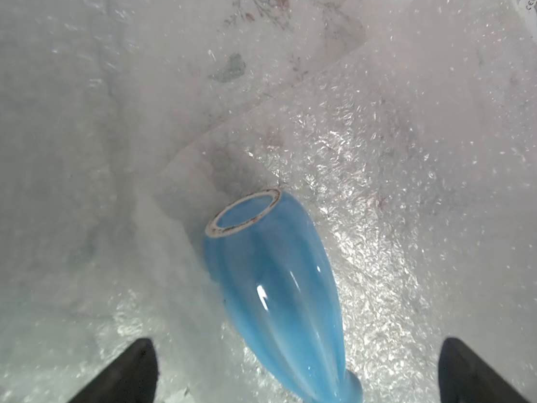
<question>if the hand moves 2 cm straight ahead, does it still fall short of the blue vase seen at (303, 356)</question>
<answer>yes</answer>
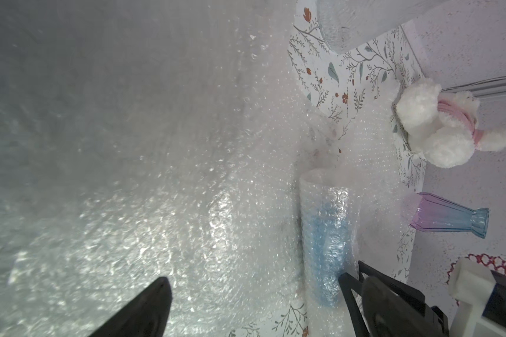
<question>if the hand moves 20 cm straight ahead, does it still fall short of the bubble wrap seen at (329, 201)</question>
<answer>no</answer>
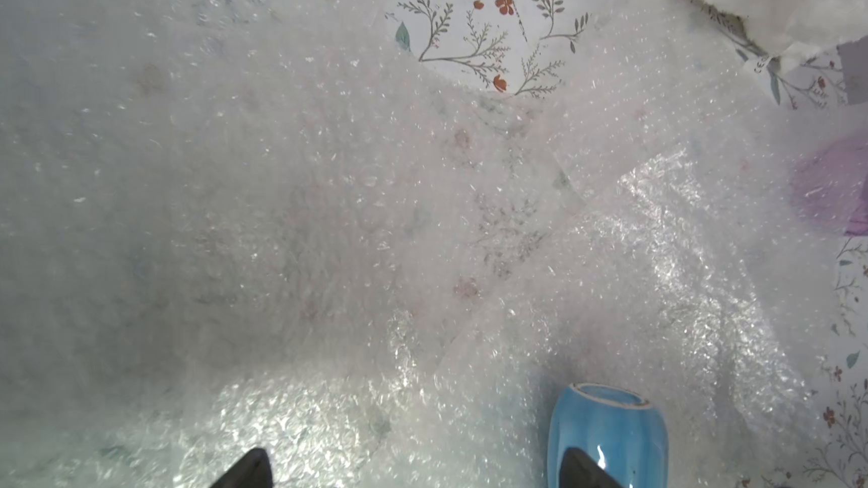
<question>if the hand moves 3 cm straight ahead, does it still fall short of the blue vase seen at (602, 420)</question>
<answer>yes</answer>
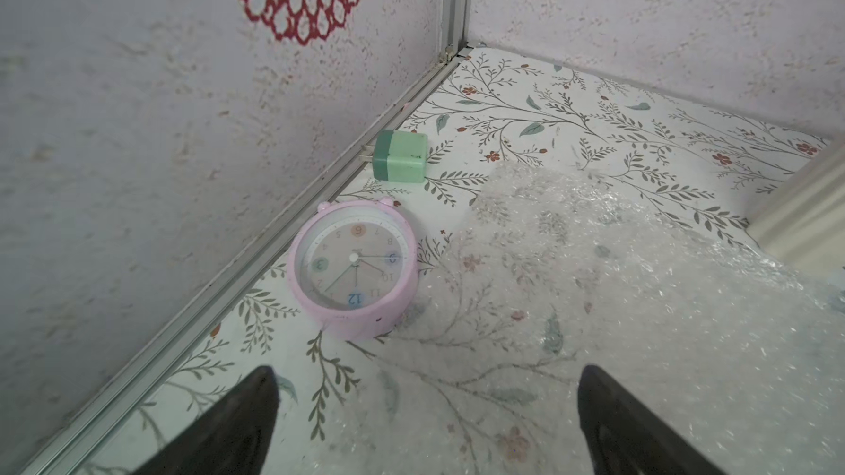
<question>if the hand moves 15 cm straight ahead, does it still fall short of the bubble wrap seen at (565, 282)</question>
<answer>no</answer>
